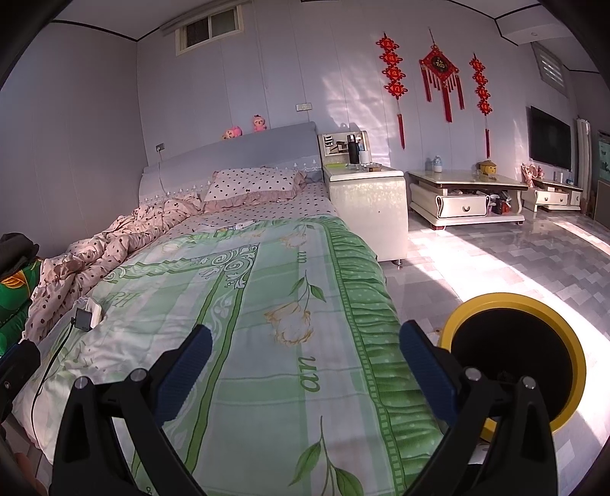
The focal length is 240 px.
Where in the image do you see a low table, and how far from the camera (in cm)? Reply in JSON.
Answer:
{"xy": [465, 191], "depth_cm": 172.5}

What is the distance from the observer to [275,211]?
136.7cm

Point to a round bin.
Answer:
(572, 366)

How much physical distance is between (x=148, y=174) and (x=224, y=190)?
127.2cm

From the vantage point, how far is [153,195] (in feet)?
6.71

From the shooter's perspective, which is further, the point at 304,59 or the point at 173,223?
the point at 304,59

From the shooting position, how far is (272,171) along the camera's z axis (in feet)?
5.85

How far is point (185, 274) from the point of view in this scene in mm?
669

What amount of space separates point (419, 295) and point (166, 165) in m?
2.62

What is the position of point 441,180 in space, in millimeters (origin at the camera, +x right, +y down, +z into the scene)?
(1177, -686, 1697)

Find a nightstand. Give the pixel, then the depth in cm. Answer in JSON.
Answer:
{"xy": [366, 198], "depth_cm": 127.4}

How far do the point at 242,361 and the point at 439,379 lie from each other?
1.056ft

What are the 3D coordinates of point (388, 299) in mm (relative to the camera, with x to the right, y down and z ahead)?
(169, 80, 448)

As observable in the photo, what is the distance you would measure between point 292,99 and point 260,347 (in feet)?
7.83

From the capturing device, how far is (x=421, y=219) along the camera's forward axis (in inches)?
84.00

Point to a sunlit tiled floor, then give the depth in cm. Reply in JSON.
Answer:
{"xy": [496, 260], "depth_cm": 128.5}

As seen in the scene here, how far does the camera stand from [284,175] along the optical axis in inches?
66.71

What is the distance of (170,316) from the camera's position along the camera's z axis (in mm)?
475

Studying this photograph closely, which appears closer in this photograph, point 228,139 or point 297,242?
point 297,242

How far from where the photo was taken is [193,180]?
6.530 feet

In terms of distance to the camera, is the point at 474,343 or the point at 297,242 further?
the point at 297,242
